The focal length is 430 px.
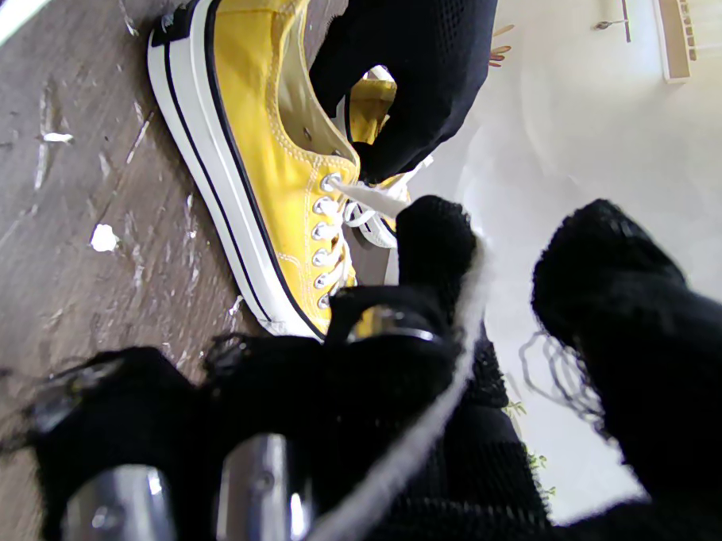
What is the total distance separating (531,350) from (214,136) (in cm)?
47.9

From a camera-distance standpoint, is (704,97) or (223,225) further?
(704,97)

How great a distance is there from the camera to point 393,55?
210 millimetres

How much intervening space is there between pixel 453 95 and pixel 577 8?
671 millimetres

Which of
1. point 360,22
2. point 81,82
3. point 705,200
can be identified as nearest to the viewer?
point 81,82

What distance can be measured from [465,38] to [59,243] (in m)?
0.186

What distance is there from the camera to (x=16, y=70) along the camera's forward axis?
0.123m

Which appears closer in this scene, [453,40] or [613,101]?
[453,40]

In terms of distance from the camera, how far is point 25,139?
127 mm

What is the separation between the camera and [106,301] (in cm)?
15.7

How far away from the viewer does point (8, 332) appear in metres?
0.122

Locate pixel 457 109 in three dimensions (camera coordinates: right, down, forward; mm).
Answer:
(47, -79, 217)

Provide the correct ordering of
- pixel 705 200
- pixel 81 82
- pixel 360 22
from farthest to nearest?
pixel 705 200
pixel 360 22
pixel 81 82

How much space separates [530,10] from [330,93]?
0.671 meters

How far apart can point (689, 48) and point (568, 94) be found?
0.538ft

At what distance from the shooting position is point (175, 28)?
17.3 cm

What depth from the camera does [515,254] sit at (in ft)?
1.956

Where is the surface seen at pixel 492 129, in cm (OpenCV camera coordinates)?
(19.9, -21.6, 68.2)

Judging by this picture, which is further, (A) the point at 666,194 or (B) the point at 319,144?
(A) the point at 666,194

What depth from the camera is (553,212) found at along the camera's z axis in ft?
1.974

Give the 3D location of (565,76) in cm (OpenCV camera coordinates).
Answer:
(30.7, -29.2, 67.5)

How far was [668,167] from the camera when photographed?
0.584 metres

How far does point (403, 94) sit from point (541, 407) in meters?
0.437
